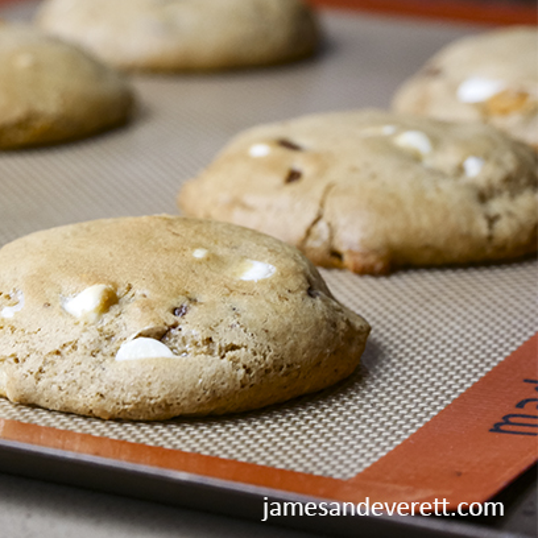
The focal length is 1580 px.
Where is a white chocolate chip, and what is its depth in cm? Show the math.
Position in the image: (144, 350)
Edge pixels: (118, 350), (172, 351)
Apparent size = sqrt((172 - 118)^2 + (351 - 350)^2) = 54 px
Real size ≈ 1.1 cm
Distance = focal length * real size / apparent size = 1580 * 1.1 / 54 = 32.2 cm
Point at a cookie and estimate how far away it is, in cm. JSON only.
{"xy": [152, 319], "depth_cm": 31.9}
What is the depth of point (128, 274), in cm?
32.9
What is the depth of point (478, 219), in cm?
39.3
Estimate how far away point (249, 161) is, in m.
0.415
